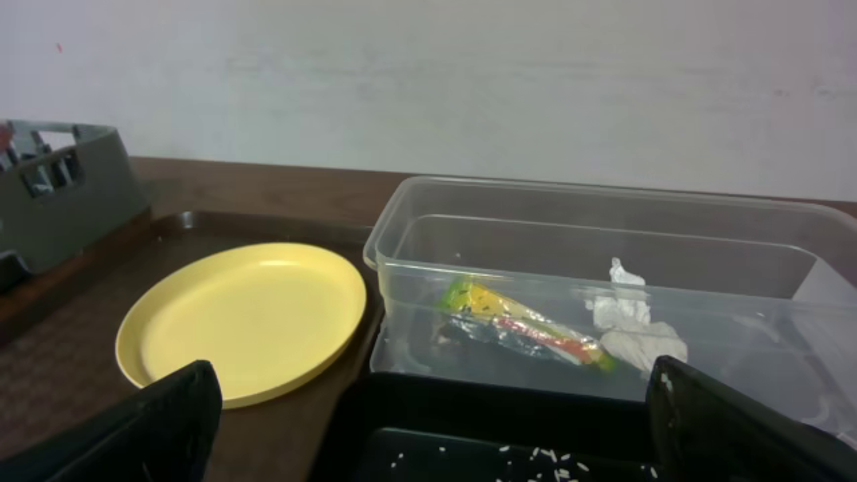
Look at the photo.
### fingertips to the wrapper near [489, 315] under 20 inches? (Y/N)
Y

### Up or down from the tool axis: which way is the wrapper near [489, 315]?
Down

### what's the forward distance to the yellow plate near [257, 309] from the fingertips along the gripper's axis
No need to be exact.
23 centimeters

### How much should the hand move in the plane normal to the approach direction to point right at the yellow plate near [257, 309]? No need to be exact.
Left by 14 centimeters and down by 13 centimeters

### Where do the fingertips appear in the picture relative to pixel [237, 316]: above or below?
Below

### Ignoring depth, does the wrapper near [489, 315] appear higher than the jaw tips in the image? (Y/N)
Y

